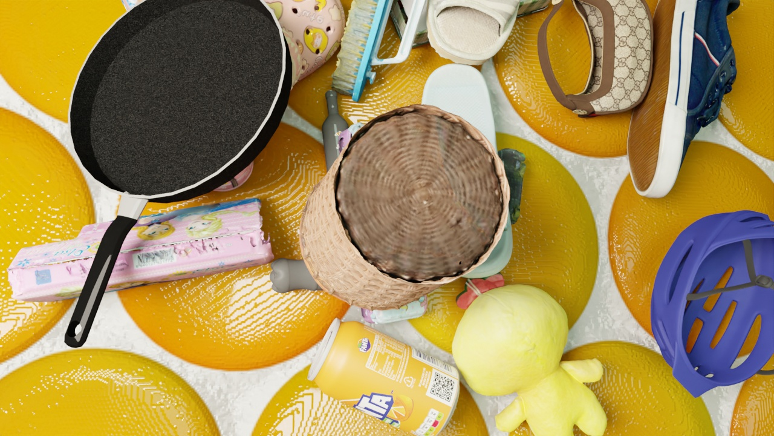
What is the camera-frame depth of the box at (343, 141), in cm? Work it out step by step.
Opposite edges: (339, 132), (410, 319)
True size parallel to the image plane: about 21.5 cm
Size in pixels = sqrt((410 - 339)^2 + (319 - 132)^2) = 200 px
Focal length: about 550 px
Depth = focal length * true size / size in pixels = 550 * 21.5 / 200 = 59.1 cm
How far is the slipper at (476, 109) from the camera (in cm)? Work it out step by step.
Opposite edges: (448, 64), (496, 274)
True size parallel to the image plane: about 23.5 cm
Size in pixels = sqrt((496 - 448)^2 + (274 - 64)^2) = 215 px
Depth = focal length * true size / size in pixels = 550 * 23.5 / 215 = 60.1 cm
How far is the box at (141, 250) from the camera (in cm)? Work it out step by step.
Opposite edges: (8, 274), (262, 230)
True size parallel to the image plane: about 25.3 cm
Size in pixels = sqrt((262 - 8)^2 + (274 - 230)^2) = 258 px
Depth = focal length * true size / size in pixels = 550 * 25.3 / 258 = 53.9 cm
